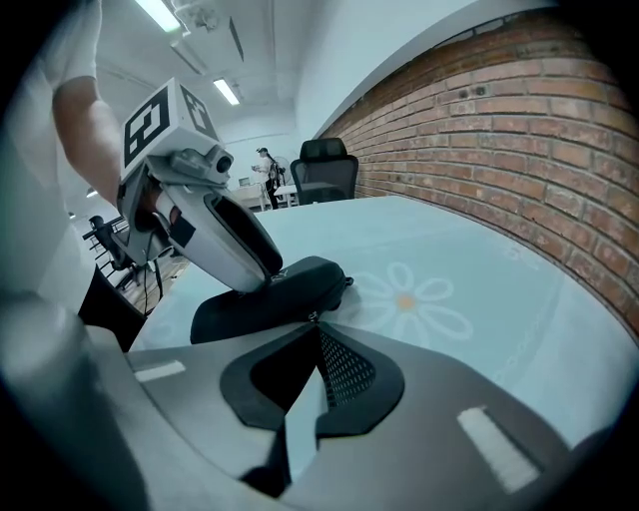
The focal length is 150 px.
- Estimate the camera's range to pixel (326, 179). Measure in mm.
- About 1036mm
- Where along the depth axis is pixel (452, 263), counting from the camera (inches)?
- About 8.1in
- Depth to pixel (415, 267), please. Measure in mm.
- About 214mm
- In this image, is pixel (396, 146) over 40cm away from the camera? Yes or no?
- Yes
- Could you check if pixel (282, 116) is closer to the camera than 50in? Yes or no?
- No
